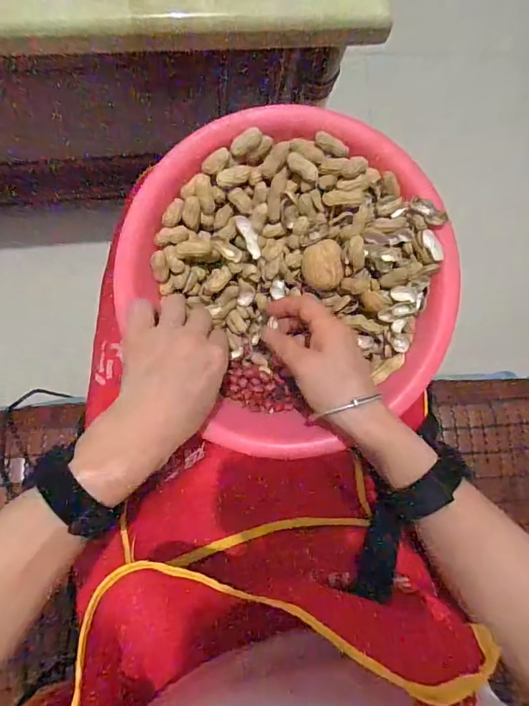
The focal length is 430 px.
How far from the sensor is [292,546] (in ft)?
1.008

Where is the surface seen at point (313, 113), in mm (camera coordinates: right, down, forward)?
(38, -185, 330)

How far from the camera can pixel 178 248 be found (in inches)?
13.68

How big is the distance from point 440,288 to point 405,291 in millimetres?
29

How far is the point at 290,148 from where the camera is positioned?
333 millimetres

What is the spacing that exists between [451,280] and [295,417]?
0.567ft

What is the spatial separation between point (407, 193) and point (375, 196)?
2.5 cm

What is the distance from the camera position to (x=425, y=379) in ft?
1.157

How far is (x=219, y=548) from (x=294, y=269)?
22.4 cm

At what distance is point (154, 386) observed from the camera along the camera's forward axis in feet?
0.932

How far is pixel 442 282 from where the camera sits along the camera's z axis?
34.7cm

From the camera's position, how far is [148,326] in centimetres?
31.2

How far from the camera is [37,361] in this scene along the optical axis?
0.894m

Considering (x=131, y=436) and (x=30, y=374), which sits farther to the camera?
(x=30, y=374)

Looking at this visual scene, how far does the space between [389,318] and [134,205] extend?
221 millimetres

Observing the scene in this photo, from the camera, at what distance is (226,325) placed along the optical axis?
38.4 cm

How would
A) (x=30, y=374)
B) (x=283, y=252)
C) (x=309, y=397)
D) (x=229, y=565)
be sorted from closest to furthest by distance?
(x=229, y=565) < (x=309, y=397) < (x=283, y=252) < (x=30, y=374)

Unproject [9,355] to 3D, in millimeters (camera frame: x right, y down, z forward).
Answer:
(-510, 5, 858)

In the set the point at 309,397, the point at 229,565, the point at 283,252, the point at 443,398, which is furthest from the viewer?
the point at 443,398

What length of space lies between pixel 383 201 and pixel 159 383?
22.2cm

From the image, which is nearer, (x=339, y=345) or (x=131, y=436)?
(x=131, y=436)

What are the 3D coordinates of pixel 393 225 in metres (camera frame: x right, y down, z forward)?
(0.103, -0.102, 0.341)

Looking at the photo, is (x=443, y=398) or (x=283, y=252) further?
(x=443, y=398)
